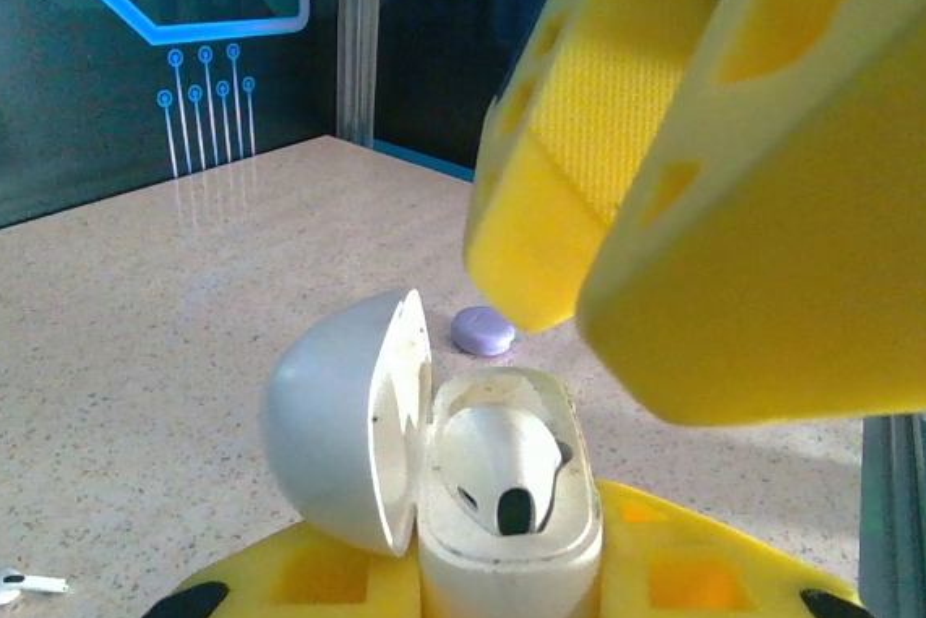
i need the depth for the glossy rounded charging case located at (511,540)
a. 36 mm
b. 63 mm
b. 63 mm

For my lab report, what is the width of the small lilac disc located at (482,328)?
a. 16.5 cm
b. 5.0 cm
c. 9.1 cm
b. 5.0 cm

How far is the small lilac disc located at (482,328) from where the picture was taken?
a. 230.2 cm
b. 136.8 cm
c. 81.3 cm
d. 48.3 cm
d. 48.3 cm

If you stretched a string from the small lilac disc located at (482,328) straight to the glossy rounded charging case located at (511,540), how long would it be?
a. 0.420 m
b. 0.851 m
a. 0.420 m

